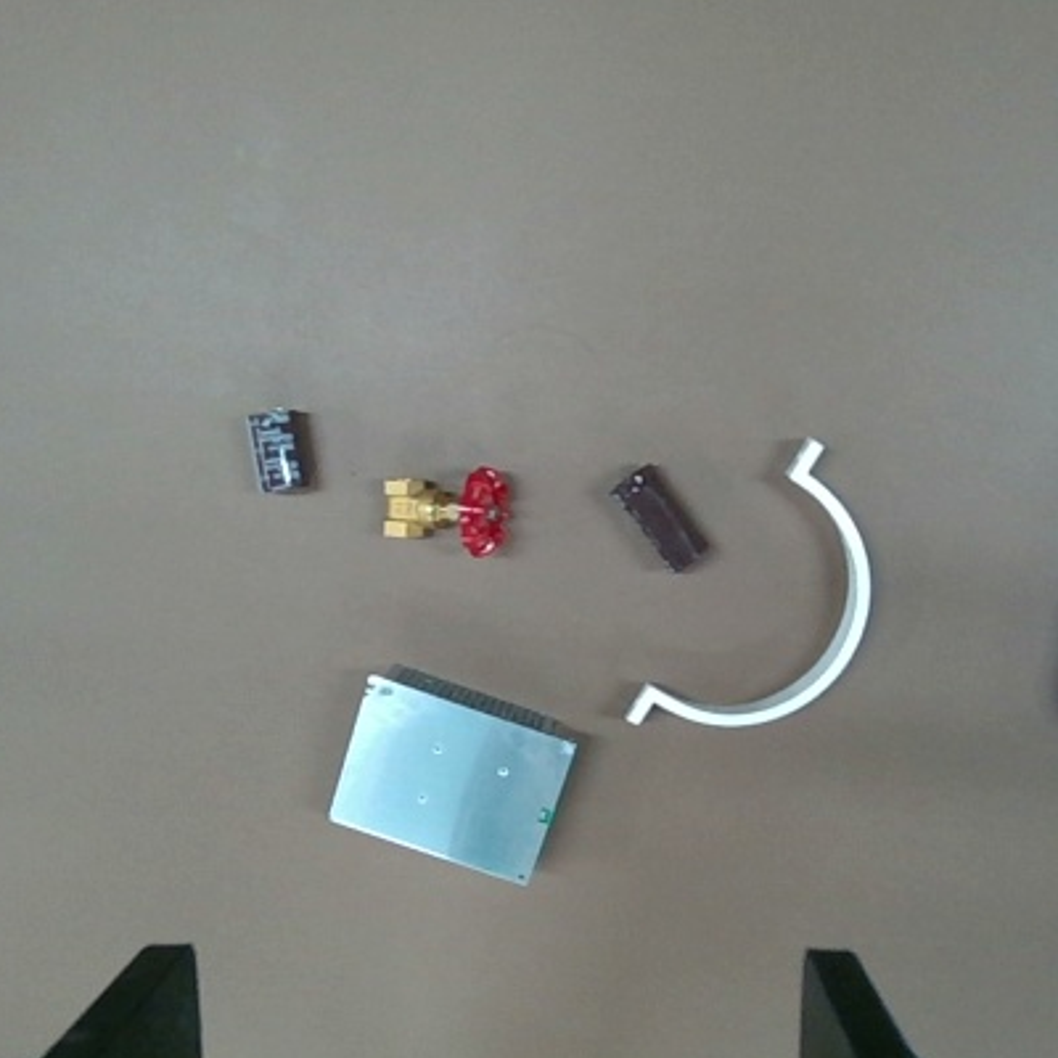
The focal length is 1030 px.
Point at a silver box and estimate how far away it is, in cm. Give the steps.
Pixel: (453, 776)
Edge pixels: (354, 739), (554, 806)
Size in the image = √((554 - 354)² + (806 - 739)²) = 211 px
Real size ≈ 12.8 cm
Depth = focal length · real size / size in the image = 1030 · 12.8 / 211 = 62.5 cm
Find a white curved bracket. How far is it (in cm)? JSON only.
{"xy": [771, 710], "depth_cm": 61.6}
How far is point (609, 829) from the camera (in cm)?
66.0
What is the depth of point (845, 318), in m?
0.592
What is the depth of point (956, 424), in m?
0.599
